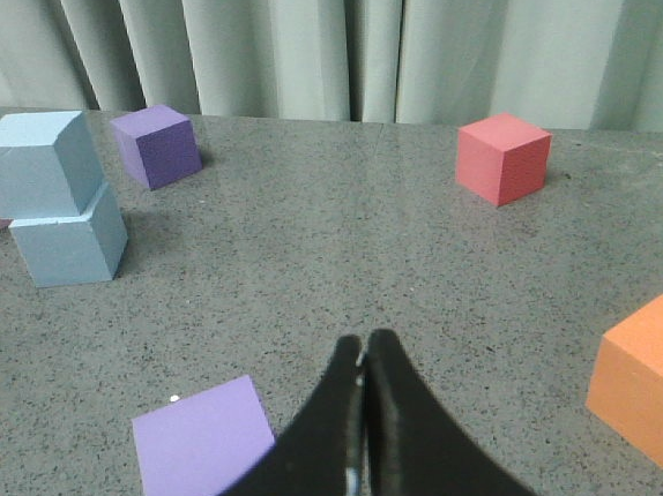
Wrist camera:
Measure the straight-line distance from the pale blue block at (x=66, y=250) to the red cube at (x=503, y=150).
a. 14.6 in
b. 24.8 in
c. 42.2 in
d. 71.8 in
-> a. 14.6 in
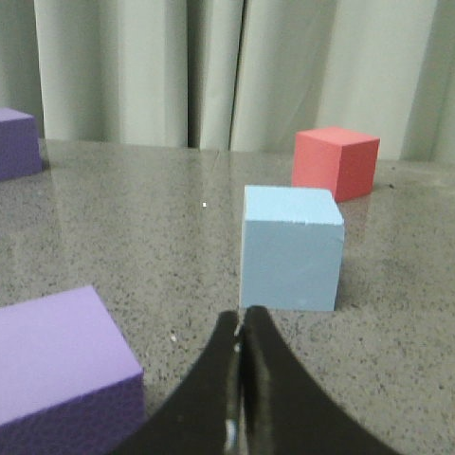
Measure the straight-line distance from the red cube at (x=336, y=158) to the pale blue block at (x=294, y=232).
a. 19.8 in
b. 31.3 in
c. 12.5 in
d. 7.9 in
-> d. 7.9 in
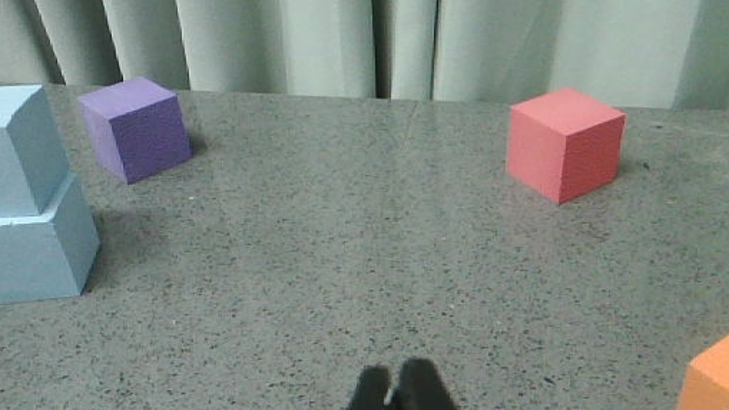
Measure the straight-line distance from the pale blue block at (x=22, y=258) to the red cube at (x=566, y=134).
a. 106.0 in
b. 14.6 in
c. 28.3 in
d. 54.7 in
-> b. 14.6 in
